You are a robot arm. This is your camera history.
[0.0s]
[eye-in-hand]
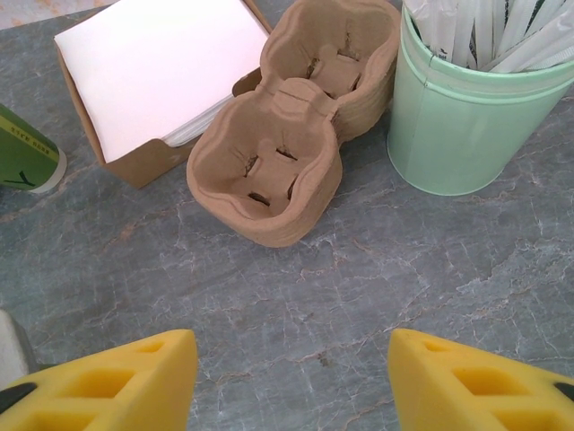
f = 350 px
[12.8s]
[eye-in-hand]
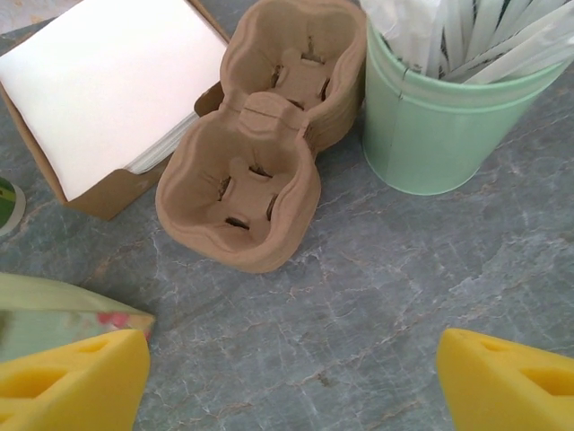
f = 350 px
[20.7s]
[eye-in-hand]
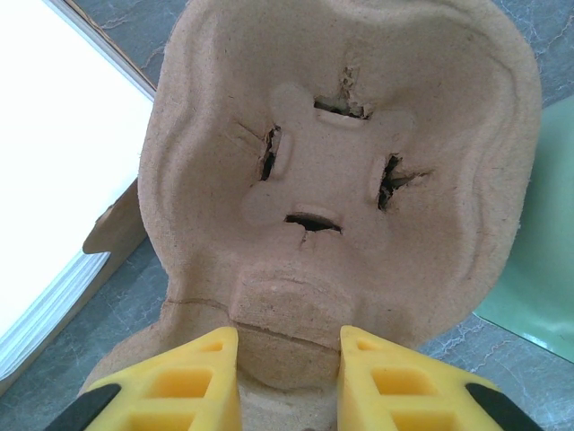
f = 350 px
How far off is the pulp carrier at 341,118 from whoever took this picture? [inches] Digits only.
5.1
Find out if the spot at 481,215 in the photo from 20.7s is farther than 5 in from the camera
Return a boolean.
false
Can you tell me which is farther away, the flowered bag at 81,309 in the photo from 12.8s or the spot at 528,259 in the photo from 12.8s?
spot at 528,259 in the photo from 12.8s
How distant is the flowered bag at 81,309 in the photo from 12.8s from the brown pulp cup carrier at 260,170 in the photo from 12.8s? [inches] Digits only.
6.4
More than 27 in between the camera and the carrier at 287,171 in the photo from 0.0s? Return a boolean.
false
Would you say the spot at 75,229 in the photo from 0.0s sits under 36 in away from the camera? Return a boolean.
true
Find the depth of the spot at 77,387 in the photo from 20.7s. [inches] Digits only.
7.0
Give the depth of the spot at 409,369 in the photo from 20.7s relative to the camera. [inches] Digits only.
2.7
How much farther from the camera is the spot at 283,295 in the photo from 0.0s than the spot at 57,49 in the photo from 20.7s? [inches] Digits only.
6.9
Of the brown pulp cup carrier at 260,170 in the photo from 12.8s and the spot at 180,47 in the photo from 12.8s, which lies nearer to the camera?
brown pulp cup carrier at 260,170 in the photo from 12.8s
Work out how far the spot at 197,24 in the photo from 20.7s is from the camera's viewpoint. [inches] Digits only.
3.7
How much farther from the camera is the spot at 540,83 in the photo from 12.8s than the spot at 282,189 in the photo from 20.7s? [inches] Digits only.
1.2
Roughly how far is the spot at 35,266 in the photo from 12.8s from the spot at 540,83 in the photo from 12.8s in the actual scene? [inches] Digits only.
17.4
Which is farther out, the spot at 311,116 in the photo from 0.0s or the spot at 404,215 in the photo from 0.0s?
spot at 404,215 in the photo from 0.0s
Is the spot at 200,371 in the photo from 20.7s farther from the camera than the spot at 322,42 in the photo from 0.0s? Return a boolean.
false
